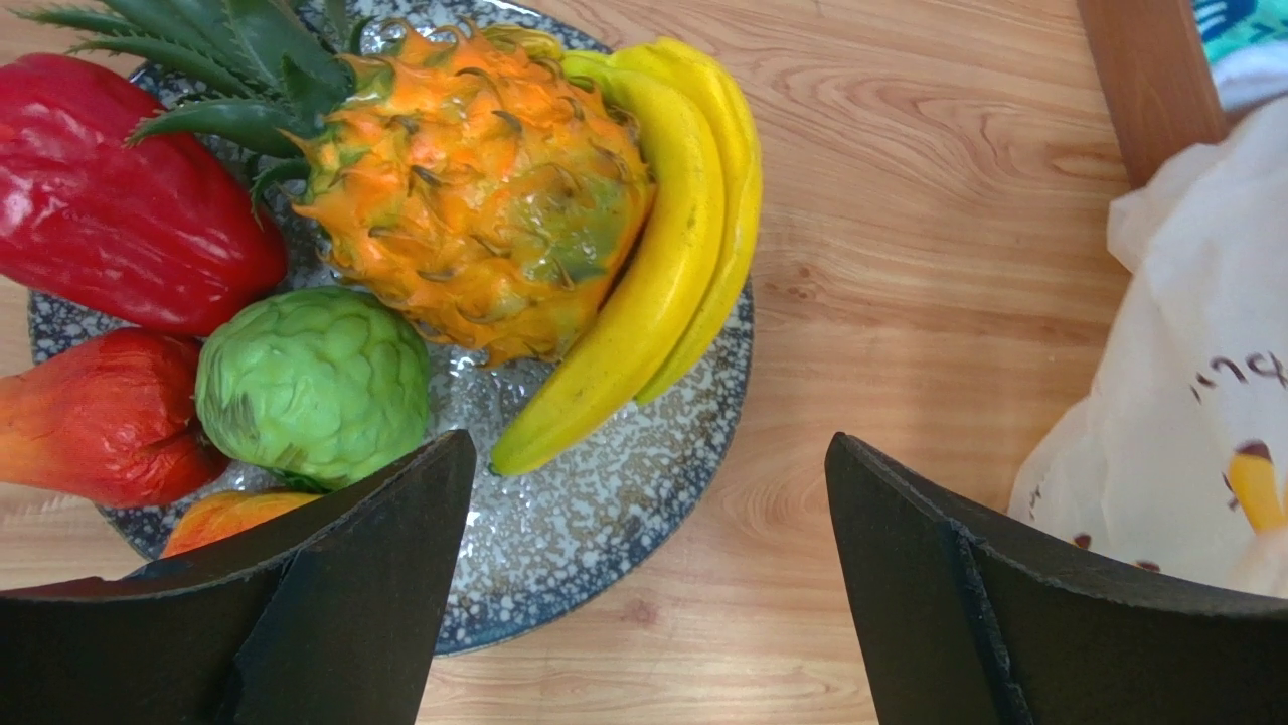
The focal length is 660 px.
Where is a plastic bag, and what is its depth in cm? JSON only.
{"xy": [1151, 476], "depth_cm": 21.3}
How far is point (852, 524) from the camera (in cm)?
13.0
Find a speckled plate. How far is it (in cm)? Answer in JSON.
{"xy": [570, 522], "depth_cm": 28.1}
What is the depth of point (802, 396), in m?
0.315
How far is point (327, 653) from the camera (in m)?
0.083
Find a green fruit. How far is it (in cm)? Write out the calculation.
Pixel: (315, 364)
Opposite edges: (310, 479), (314, 288)
Apparent span = sqrt((314 - 310)^2 + (479 - 288)^2) = 191 px
True span ≈ 6.3 cm
Depth = focal length * true span / apparent span = 660 * 6.3 / 191 = 21.8 cm
